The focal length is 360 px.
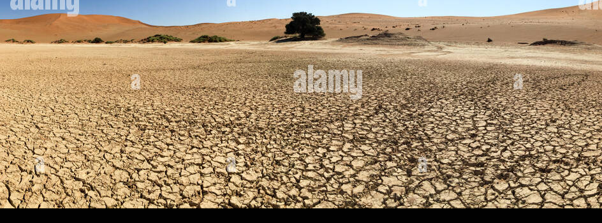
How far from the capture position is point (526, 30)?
32252 millimetres

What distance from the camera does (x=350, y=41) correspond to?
2534 centimetres

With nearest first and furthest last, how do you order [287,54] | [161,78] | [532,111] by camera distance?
[532,111] → [161,78] → [287,54]

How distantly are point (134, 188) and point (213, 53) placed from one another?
1443 centimetres

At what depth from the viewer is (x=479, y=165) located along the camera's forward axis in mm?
3469

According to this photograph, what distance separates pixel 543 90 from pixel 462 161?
15.5 feet

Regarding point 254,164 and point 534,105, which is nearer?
point 254,164

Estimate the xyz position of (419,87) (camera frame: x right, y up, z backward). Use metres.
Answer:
(2.52, 0.50, -7.44)

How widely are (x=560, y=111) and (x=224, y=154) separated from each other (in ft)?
16.4

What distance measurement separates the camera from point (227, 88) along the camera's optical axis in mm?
7558

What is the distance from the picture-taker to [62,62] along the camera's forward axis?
1207 centimetres

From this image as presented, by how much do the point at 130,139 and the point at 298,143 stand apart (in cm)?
195

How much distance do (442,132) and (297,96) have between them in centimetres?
292

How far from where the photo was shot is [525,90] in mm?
7050

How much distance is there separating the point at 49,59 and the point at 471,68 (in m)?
13.8

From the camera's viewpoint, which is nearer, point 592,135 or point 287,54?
point 592,135

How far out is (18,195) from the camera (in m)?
3.03

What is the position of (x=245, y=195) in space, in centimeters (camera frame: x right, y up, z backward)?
(-45, -70, -303)

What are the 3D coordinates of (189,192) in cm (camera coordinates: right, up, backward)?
(-93, -68, -312)

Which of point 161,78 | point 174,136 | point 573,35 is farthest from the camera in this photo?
point 573,35

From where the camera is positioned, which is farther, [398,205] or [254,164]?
[254,164]

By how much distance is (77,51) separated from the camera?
56.4ft

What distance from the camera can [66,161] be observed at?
369cm
